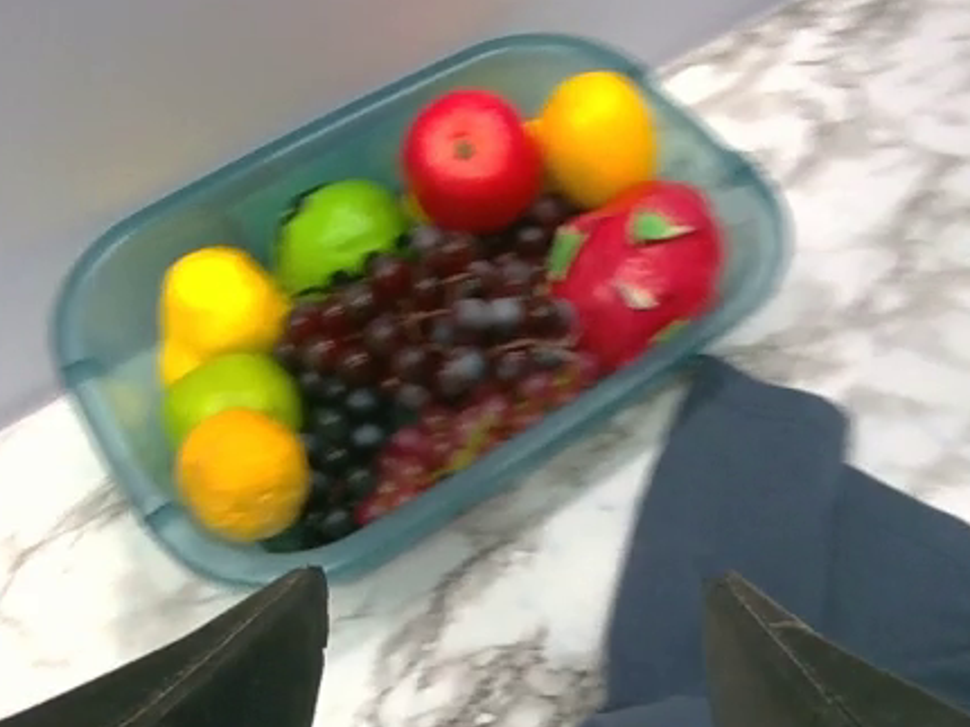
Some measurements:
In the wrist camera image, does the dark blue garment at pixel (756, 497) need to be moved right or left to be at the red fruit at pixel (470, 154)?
left
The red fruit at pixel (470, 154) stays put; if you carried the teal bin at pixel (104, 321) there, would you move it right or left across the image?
right
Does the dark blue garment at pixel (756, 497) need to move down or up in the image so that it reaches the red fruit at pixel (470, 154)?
up
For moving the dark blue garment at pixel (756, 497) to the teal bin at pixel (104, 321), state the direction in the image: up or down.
up
